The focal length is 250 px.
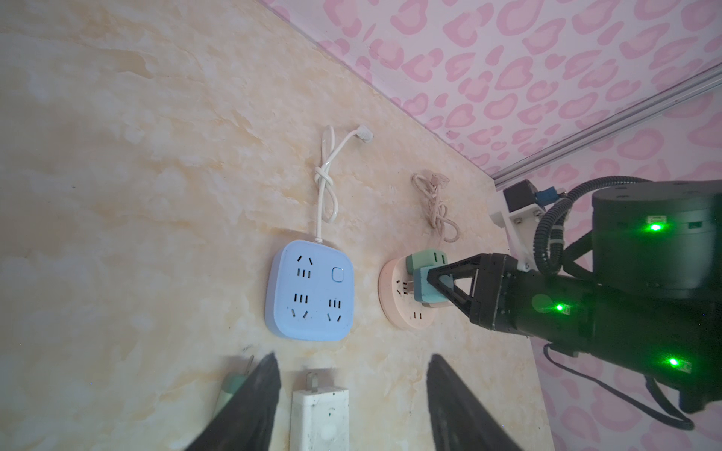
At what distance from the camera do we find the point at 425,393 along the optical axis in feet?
1.20

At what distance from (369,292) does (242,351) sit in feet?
0.57

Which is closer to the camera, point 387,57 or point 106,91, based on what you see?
point 106,91

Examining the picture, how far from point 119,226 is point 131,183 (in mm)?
39

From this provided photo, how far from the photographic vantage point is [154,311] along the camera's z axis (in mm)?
214

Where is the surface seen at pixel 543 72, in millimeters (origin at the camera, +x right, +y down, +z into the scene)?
(409, -303, 535)

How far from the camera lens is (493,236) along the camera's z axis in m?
0.67

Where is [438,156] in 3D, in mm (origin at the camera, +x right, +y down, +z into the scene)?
(214, -157, 617)

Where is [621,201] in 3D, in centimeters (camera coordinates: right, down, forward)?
(17.7, -1.5, 16.5)

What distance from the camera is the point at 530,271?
236 mm

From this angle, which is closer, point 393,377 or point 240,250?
point 240,250

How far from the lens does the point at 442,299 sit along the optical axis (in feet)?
1.07

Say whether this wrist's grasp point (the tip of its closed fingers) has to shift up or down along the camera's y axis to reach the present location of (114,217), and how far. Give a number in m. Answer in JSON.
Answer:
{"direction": "up", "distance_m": 0.057}

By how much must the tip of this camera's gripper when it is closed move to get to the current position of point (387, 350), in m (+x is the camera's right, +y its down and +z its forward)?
(0.051, 0.111, 0.254)

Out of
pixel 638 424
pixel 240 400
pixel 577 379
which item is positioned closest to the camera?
pixel 240 400

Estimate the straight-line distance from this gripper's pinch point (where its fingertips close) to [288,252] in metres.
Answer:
0.19

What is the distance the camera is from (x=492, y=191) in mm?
763

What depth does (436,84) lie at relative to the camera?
0.56 metres

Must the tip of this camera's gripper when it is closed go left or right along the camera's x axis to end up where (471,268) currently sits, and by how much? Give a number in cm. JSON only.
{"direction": "right", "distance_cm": 13.2}

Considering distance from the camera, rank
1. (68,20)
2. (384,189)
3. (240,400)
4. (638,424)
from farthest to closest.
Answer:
(638,424), (384,189), (68,20), (240,400)

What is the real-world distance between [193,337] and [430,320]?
300mm

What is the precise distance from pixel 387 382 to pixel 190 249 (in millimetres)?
279

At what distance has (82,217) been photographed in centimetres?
20.5

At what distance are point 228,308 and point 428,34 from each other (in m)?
0.54

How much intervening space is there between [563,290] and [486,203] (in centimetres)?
55.0

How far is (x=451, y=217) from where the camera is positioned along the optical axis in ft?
1.86
